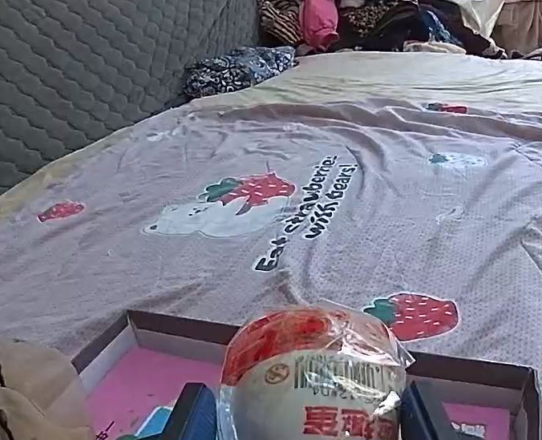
(1) how far is it the point at (515, 409) to the point at (297, 330)
Give it in millimetres.
Solution: 205 millimetres
(2) How far back from the lens is the point at (336, 285)? Give it in millimetres.
Solution: 413 millimetres
(3) Check if the point at (321, 27) is closer to camera than the point at (89, 74). Return a boolean.
Solution: False
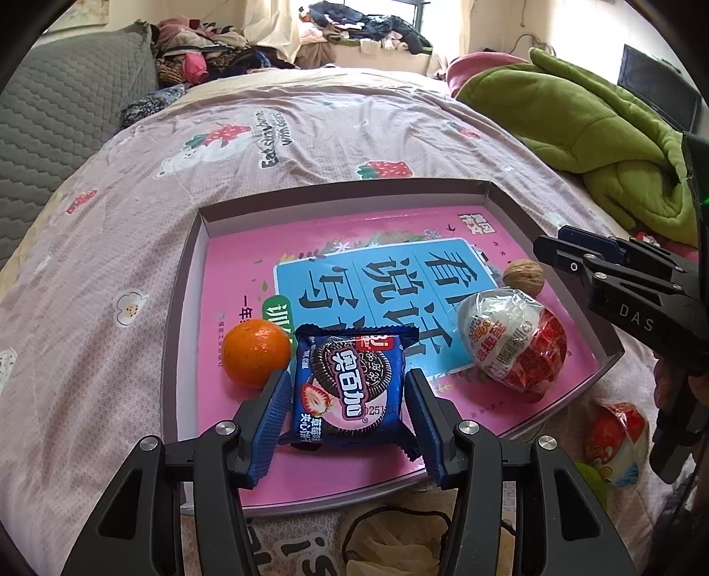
(4) how far is it the point at (351, 153) to the point at (415, 384)
Give it in millimetres.
Solution: 322 millimetres
(5) How far back from the lens is the point at (279, 135)? Give it in millimetres.
Solution: 350 millimetres
(6) Check if the point at (351, 153) is closer to camera than the point at (333, 226). Return a boolean.
Solution: False
